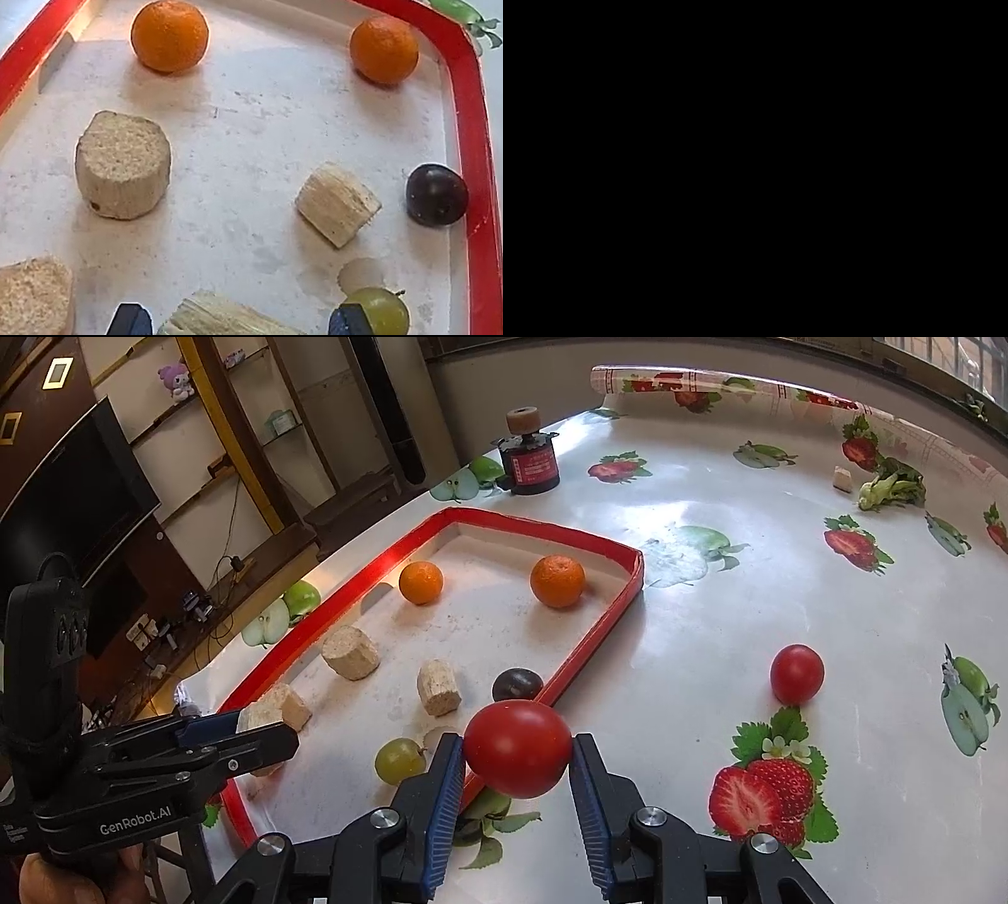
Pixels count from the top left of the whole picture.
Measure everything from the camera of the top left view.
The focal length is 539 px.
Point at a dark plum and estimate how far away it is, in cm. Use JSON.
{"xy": [438, 197], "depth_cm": 21.5}
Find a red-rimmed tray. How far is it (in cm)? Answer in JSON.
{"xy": [484, 166], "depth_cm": 22.4}
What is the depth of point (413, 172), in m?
0.22
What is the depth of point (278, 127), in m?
0.24
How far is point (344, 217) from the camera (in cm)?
19.6
